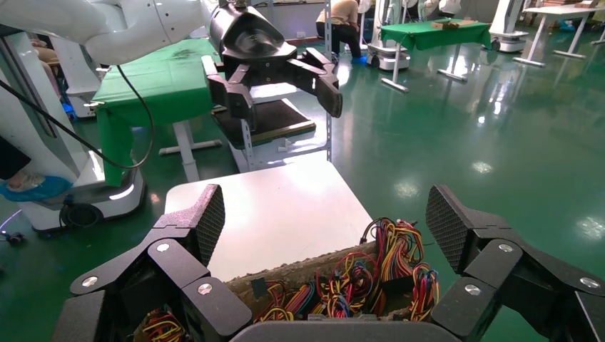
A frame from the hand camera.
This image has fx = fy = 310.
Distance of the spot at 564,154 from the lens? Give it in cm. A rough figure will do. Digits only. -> 241
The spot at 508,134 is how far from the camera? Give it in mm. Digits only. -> 2726
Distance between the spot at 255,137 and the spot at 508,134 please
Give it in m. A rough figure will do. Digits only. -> 2.27
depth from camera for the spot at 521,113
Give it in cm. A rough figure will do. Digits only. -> 307
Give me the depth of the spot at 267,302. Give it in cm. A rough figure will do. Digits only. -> 42
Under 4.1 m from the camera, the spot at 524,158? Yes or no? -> Yes
